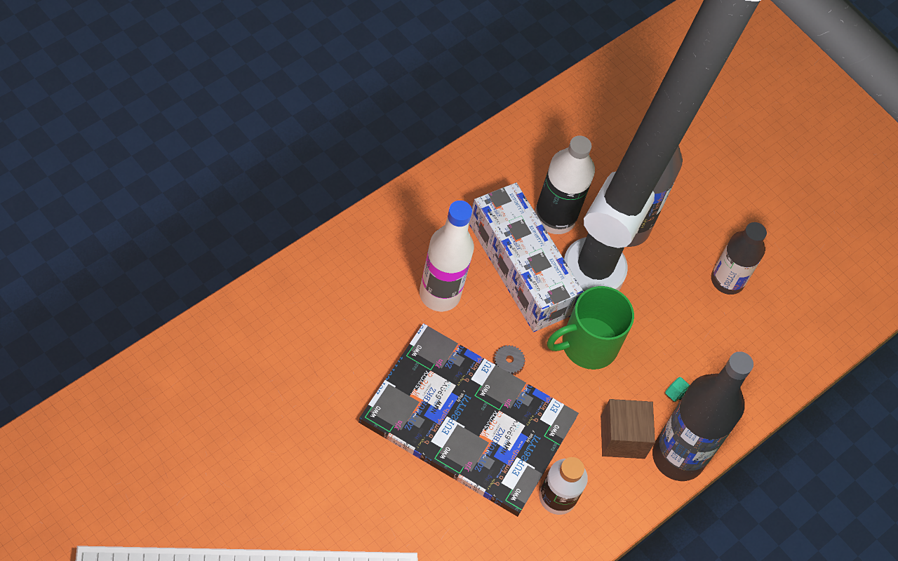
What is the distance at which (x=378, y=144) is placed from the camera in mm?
3087

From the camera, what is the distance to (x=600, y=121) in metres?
2.385

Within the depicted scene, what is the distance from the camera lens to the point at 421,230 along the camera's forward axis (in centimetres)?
225.5

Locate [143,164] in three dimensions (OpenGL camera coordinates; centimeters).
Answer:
(-59.3, 22.5, -300.0)

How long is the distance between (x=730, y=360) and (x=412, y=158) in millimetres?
1323

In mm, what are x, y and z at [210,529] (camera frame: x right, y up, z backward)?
(-309, -322, -2005)

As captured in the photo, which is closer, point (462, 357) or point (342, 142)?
point (462, 357)

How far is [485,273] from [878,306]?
0.587m

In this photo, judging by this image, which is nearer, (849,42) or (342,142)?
(849,42)

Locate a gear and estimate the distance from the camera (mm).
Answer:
(509, 355), 2164 mm

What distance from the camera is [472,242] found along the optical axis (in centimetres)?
208.5

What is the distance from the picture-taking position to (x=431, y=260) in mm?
2094

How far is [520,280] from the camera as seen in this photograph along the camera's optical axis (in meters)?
2.167

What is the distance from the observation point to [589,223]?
6.826ft

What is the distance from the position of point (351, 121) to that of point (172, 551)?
4.346 feet

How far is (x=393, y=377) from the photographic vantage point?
2119 millimetres

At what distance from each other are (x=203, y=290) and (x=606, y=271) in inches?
38.41

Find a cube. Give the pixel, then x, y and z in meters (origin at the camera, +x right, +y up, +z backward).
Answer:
[627,428], at (0.240, -0.199, -2.077)

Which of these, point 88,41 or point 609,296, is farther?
point 88,41
